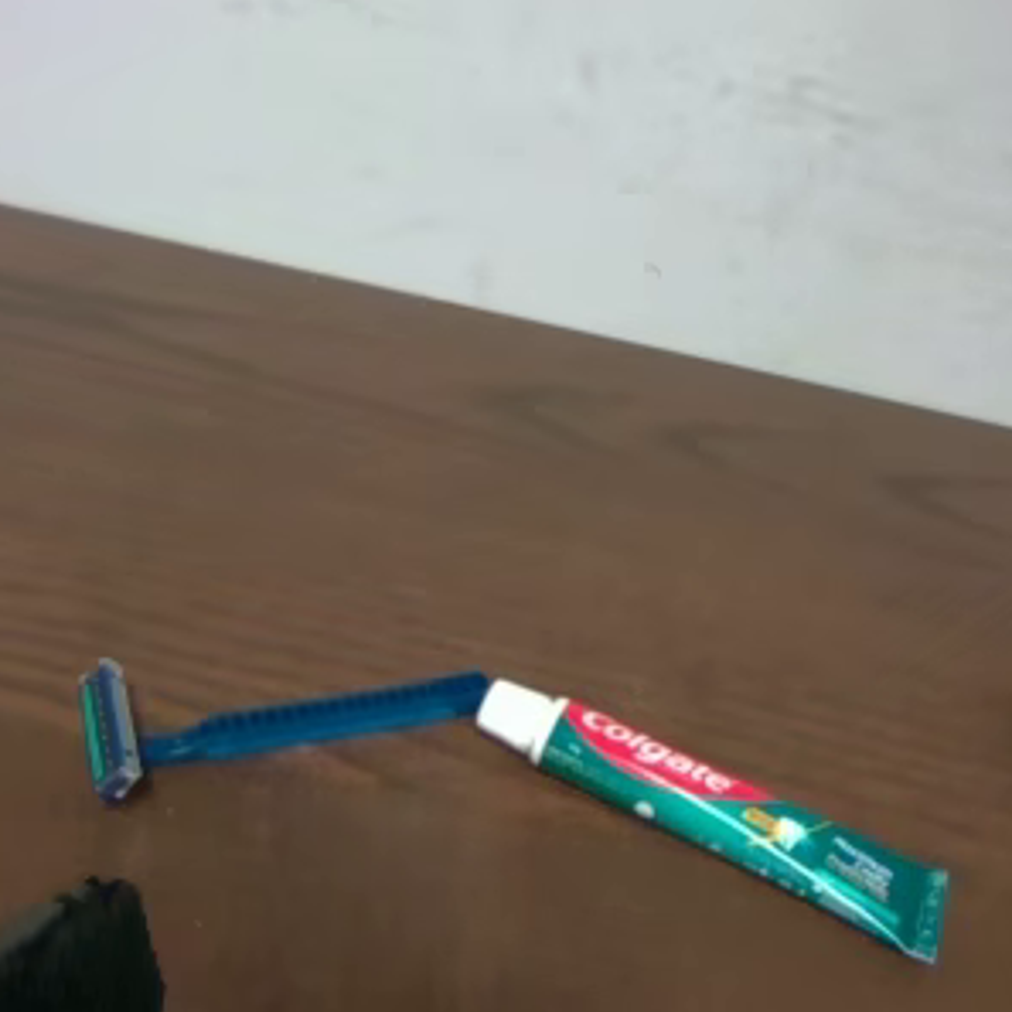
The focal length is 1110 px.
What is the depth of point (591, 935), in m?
0.290
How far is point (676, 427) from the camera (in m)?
0.544
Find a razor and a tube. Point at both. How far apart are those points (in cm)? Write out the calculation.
Razor: at (291, 724), depth ~ 32.3 cm
Tube: at (775, 839), depth ~ 31.3 cm
Difference in the image plane ~ 14.4 cm
Depth difference = 32.3 - 31.3 = 1.0 cm
Distance = sqrt(difference in the image plane**2 + depth difference**2) = sqrt(14.4**2 + 1.0**2) = 14.4 cm
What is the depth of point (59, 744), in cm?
30.1
